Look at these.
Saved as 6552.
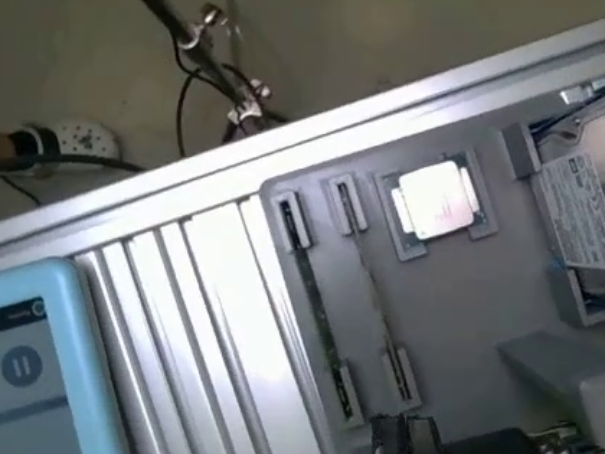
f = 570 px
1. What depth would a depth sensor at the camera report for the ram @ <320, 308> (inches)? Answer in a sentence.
The distance between the lens and the ram @ <320, 308> is 13.9 inches.
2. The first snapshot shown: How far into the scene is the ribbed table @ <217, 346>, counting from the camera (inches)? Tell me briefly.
The depth at the ribbed table @ <217, 346> is 14.7 inches.
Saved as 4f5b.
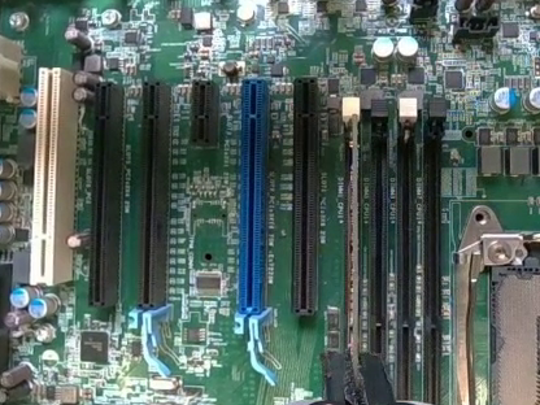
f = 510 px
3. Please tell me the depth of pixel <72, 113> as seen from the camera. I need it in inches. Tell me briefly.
The depth of pixel <72, 113> is 8.4 inches.
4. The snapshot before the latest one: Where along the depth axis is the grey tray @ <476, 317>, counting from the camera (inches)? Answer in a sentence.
The camera's distance to the grey tray @ <476, 317> comes out to 13.9 inches.
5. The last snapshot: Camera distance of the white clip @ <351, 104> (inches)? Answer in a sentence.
The estimated depth of the white clip @ <351, 104> from the camera is 7.2 inches.
